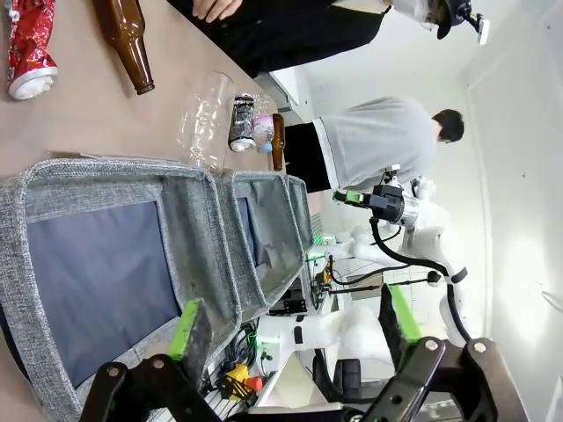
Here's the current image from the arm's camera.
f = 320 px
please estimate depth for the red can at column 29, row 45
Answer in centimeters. About 17.4cm.
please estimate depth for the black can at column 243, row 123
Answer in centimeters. About 68.2cm.
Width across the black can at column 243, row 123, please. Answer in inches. About 1.9in.
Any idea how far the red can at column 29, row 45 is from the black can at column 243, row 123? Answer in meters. About 0.526m.
